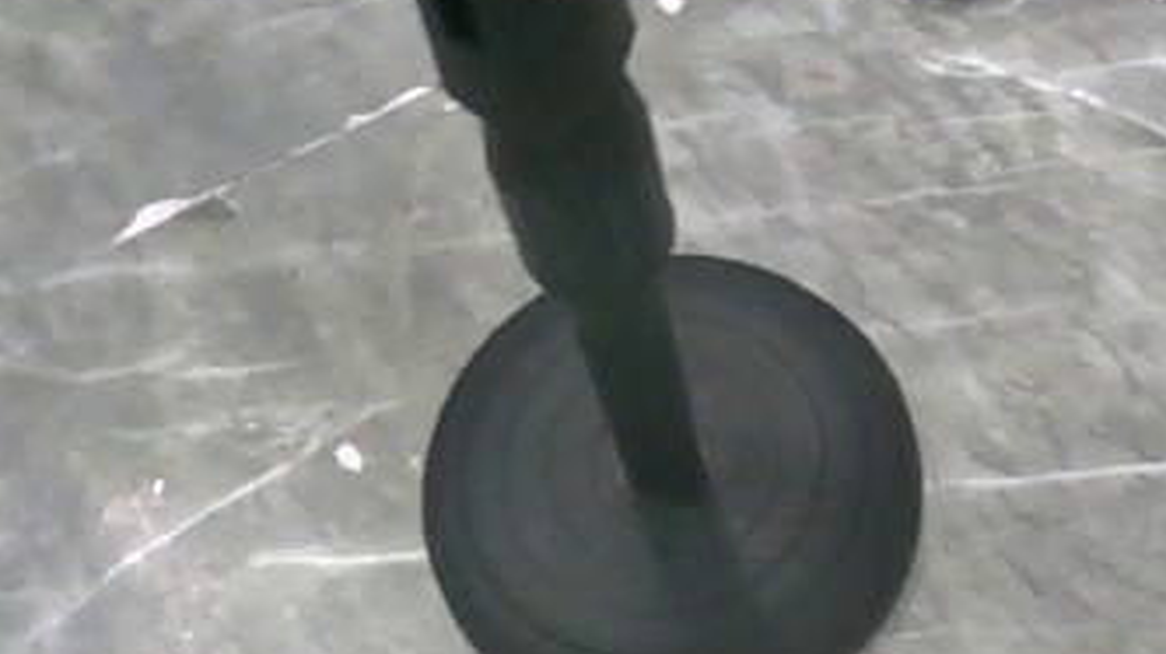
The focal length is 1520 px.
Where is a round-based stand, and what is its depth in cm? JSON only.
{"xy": [670, 617], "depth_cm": 31.7}
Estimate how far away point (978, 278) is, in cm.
35.3
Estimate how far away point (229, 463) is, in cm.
35.5
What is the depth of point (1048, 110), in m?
0.37
